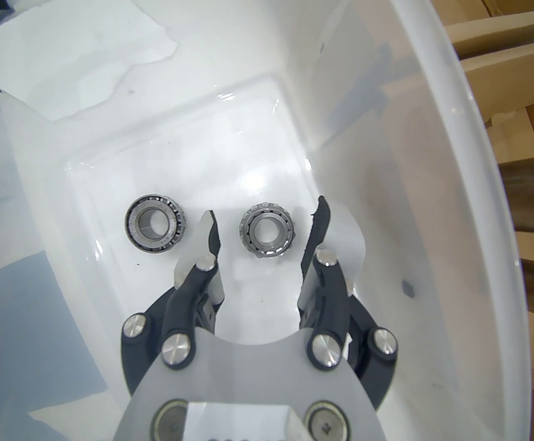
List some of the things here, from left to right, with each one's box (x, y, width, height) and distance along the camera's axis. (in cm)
- white plastic bin: [0, 0, 530, 441]; 14.3 cm
- metal roller bearing: [125, 194, 61, 59]; 12.9 cm
- metal roller bearing: [239, 202, 56, 56]; 12.7 cm

